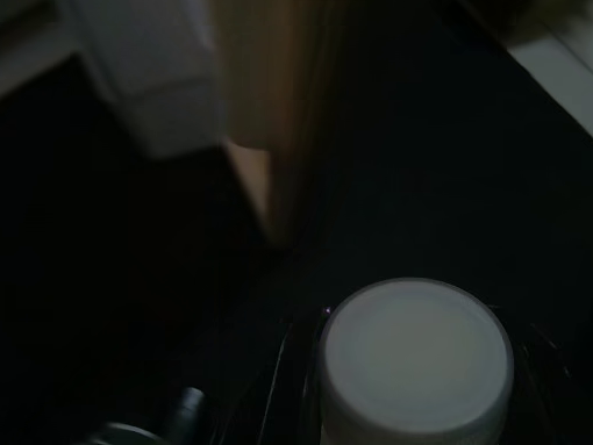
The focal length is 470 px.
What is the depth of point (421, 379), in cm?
7.7
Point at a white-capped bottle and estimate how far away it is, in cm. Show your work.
Pixel: (418, 375)
Edge pixels: (321, 387), (512, 387)
Size in pixels = 512 − 321 = 191 px
Real size ≈ 3.1 cm
Depth = focal length × real size / size in pixels = 470 × 3.1 / 191 = 7.6 cm
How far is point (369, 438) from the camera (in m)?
0.073
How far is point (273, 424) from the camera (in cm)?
7.0
